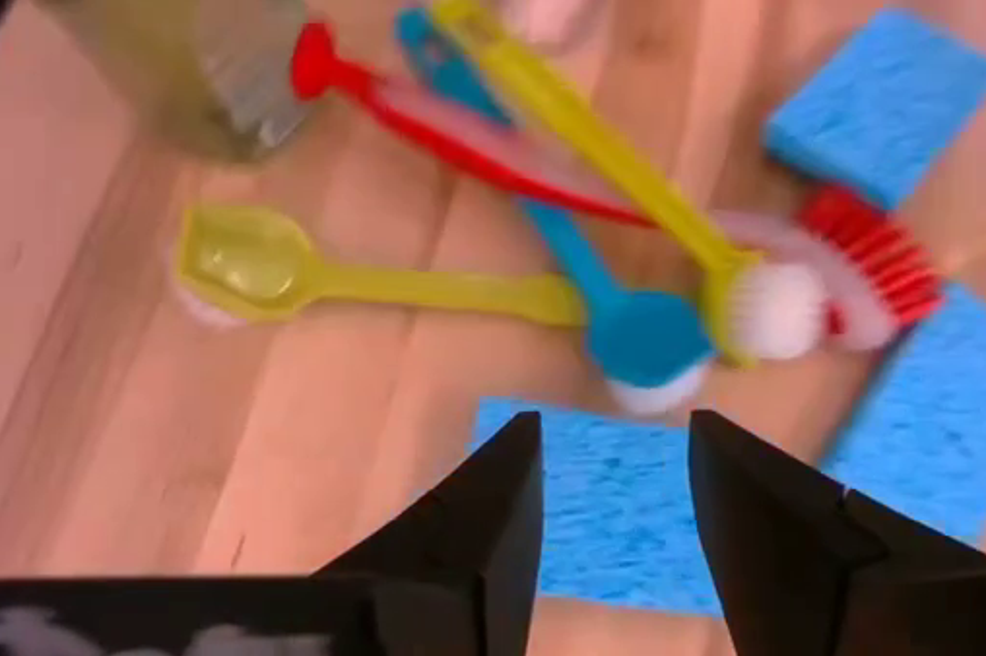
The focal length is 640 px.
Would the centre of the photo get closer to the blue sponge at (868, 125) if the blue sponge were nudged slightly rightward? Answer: No
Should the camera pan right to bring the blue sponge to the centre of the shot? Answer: Yes
